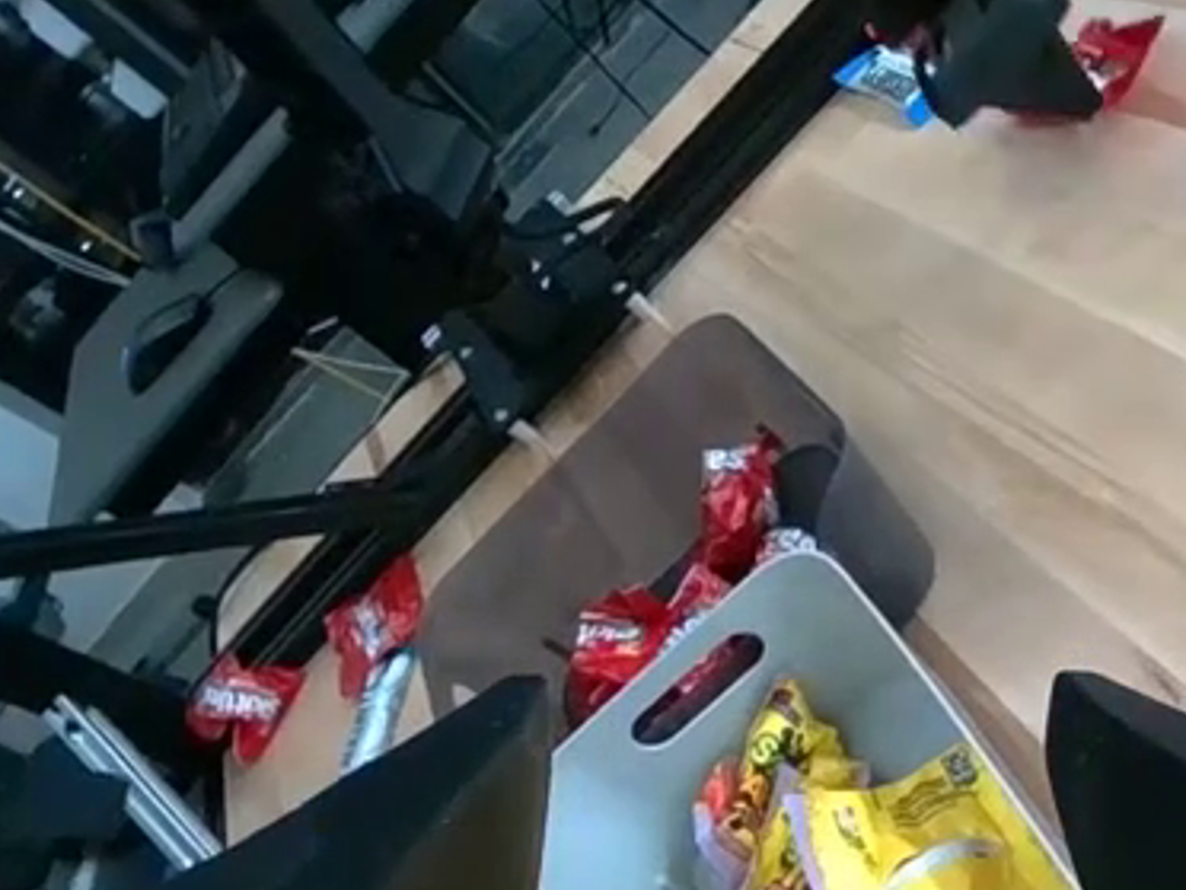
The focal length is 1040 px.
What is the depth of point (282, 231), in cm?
96.9
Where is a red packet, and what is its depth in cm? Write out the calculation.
Location: (243, 697)
Edge pixels: (206, 680), (279, 720)
Apparent size = sqrt((279 - 206)^2 + (720 - 680)^2) = 83 px
True size ≈ 5.5 cm
Depth = focal length * true size / apparent size = 1040 * 5.5 / 83 = 68.9 cm
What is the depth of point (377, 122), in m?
0.531
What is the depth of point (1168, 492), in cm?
35.4
